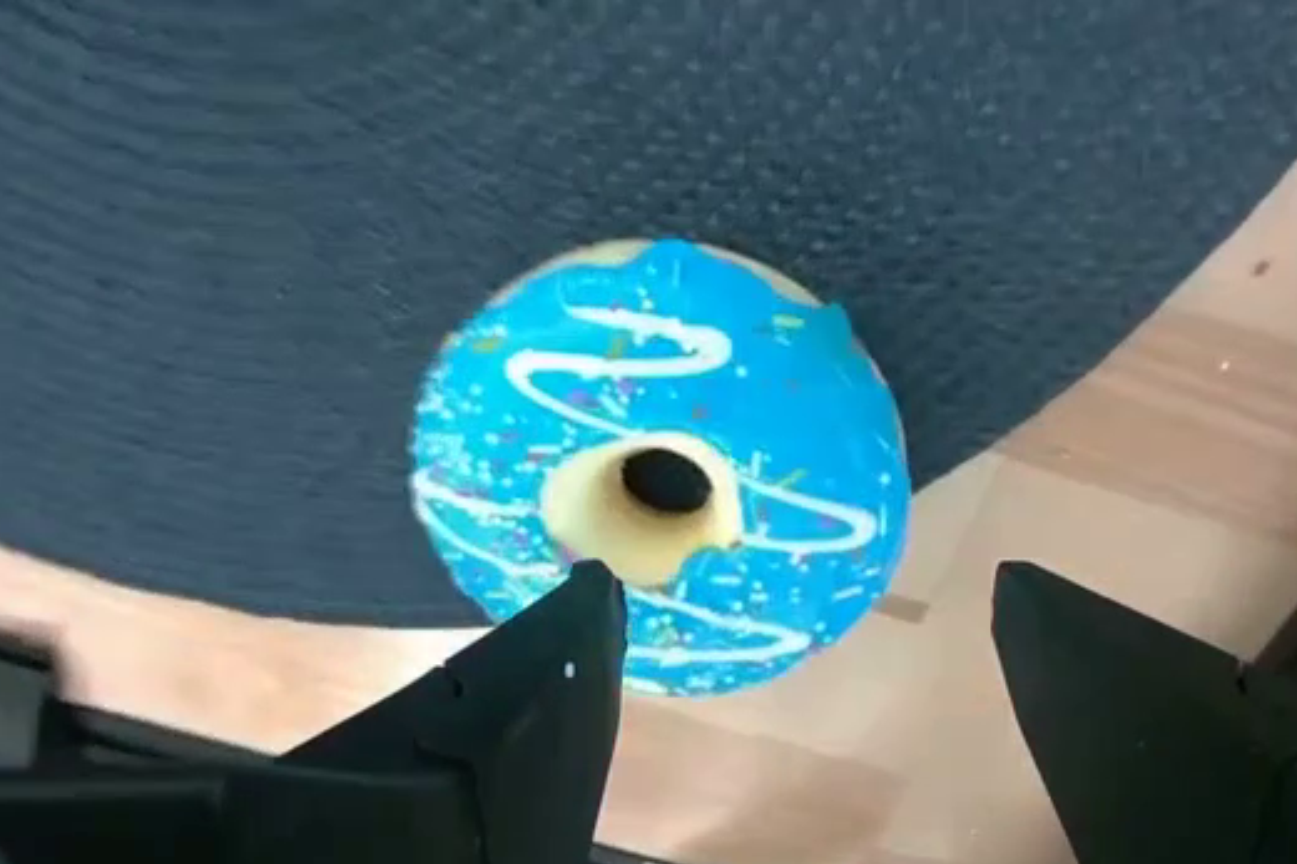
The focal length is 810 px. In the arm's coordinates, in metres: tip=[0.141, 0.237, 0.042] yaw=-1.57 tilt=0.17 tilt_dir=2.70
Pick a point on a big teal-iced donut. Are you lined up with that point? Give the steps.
Big teal-iced donut: pixel (658, 499)
Spot straight below the gripper: (811, 523)
Error right in the picture ≈ -0.026 m
Error up in the picture ≈ -0.005 m, after correcting for the viewing angle (in raw pixels, the point is above the landing spot)
Picture right, in the arm's axes = (cos(yaw), sin(yaw)) = (cos(-1.57), sin(-1.57)) = (0.001, -1.000)
Picture up, in the arm's axes = (-sin(yaw), cos(yaw)) = (1.000, 0.001)
Move = error right · picture right + error up · picture up = -0.026 · (0.001, -1.000) + (-0.005) · (1.000, 0.001) = (-0.005, 0.026) m
New position = tip + move = (0.141, 0.237) + (-0.005, 0.026) = (0.136, 0.263) m
Distance to move = √((-0.005)² + 0.026²) = 0.026 m
Lined up (within 0.02 m)? 0.026 ≥ 0.02, so no
